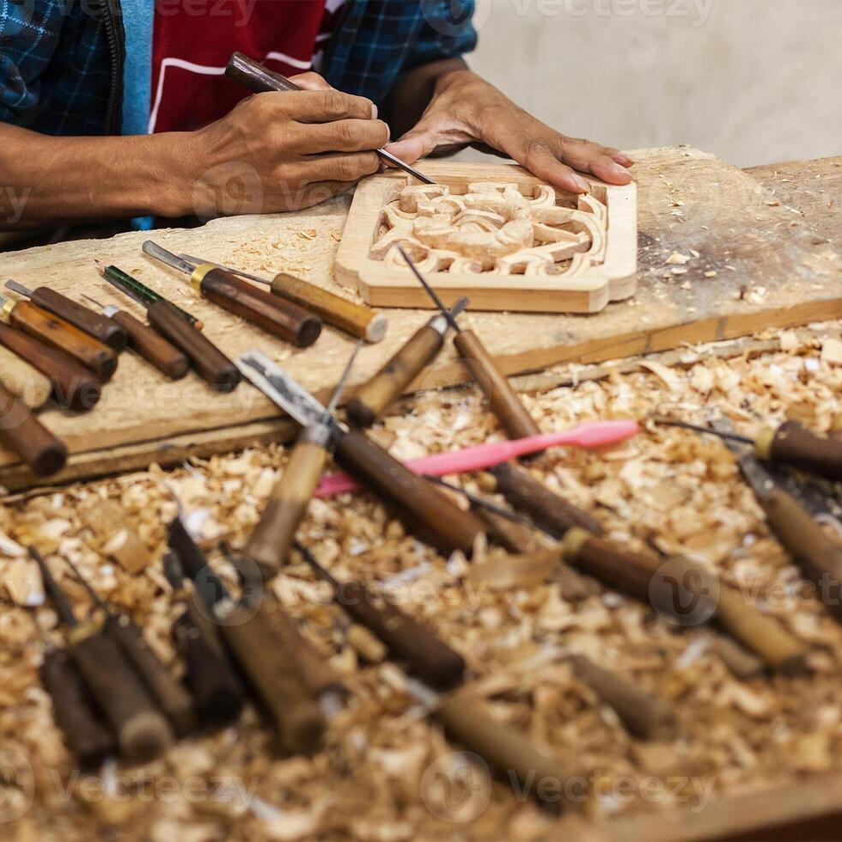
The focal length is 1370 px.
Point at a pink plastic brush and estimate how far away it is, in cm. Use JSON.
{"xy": [498, 454], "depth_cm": 73.6}
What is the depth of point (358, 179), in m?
0.970
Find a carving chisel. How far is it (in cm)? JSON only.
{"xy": [315, 302], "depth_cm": 81.9}
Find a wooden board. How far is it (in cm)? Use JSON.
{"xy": [494, 282], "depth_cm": 82.6}
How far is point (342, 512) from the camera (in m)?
0.724
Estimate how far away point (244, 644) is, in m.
0.627
